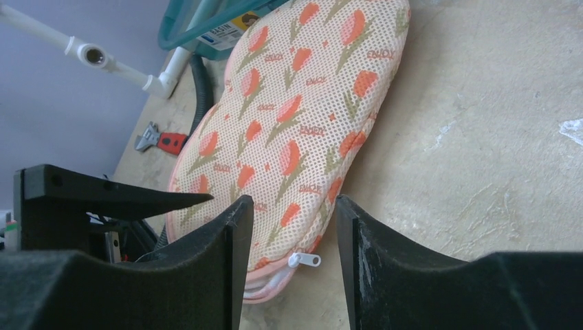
* **the tulip-print bag at (x=276, y=141) left/right from fingers:** Left: 17 millimeters.
* **required lateral move for the black hose at (x=203, y=85):** Left.
* **the black hose at (x=203, y=85) approach-axis distance ahead of gripper:** 315 millimeters.
* **lens-to-tulip-print bag at (x=276, y=141) distance:** 260 millimeters.
